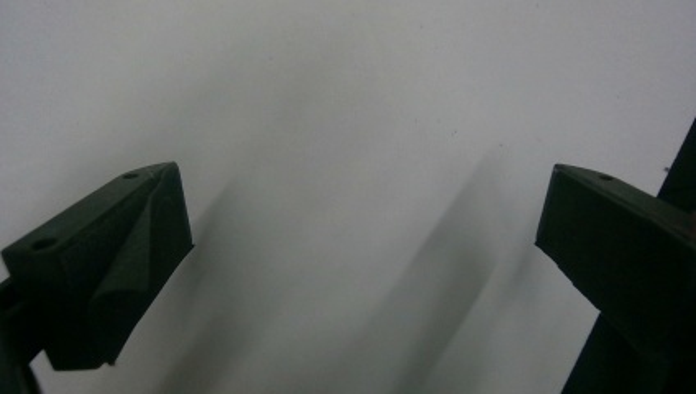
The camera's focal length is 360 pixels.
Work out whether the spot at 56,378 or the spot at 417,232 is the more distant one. The spot at 417,232
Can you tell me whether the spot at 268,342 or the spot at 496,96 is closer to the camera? The spot at 268,342
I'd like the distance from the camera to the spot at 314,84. About 11.2cm
